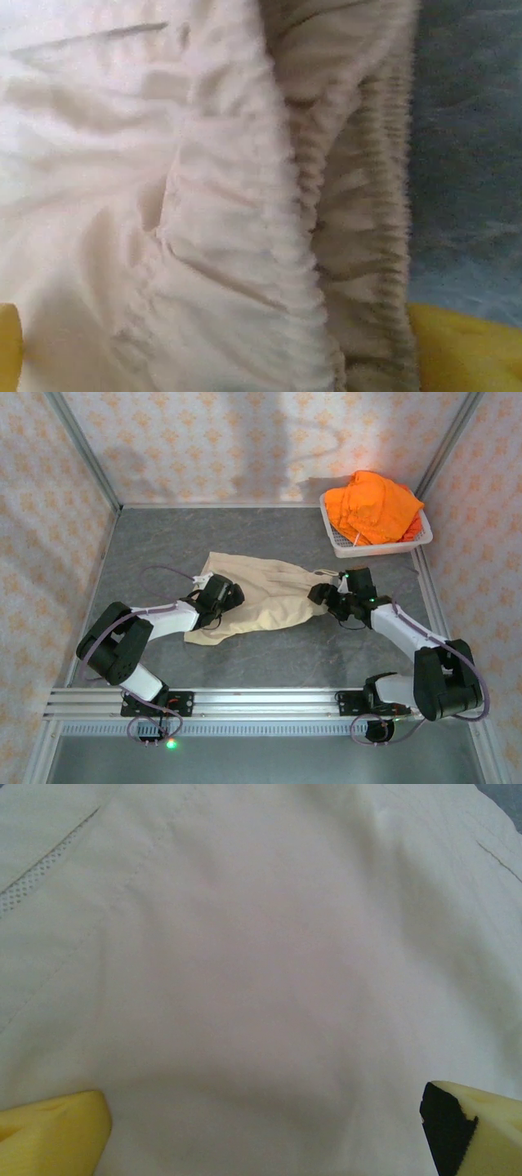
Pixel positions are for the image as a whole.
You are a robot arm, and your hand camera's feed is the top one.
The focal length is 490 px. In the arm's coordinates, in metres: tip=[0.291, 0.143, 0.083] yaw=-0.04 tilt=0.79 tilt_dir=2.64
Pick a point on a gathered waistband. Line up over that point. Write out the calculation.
Gathered waistband: pixel (300, 261)
Where the gripper would land: (208, 327)
Offset right in the image: about 0.026 m
Offset up in the image: about 0.022 m
Image right, in the arm's axes = (cos(yaw), sin(yaw)) = (cos(-0.04), sin(-0.04)) = (0.999, -0.040)
Image up, in the arm's axes = (-sin(yaw), cos(yaw)) = (0.040, 0.999)
Move = offset right * image right + offset up * image up = 0.026 * (0.999, -0.040) + 0.022 * (0.040, 0.999) = (0.027, 0.021) m
New position = tip + move = (0.291, 0.143) + (0.027, 0.021) = (0.318, 0.164) m
Distance to move = sqrt(0.027^2 + 0.021^2) = 0.034 m
Lined up to begin with (within 0.02 m)? 0.034 >= 0.02, so no
